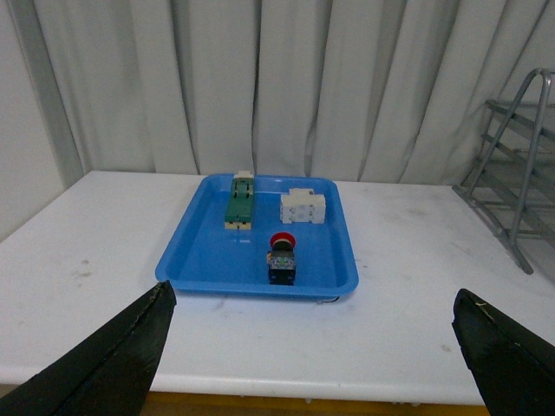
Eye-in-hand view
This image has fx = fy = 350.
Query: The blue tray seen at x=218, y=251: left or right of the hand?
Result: It's left for the blue tray seen at x=218, y=251.
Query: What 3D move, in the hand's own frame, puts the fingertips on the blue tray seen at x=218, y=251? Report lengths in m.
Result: Go 0.098 m to the left, 0.244 m down and 0.349 m forward.
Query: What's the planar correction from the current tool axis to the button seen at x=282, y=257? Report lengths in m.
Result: The in-plane displacement from the gripper axis to the button seen at x=282, y=257 amounts to 0.002 m to the left and 0.215 m down.
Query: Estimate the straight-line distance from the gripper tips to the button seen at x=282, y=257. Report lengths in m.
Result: 0.366 m.
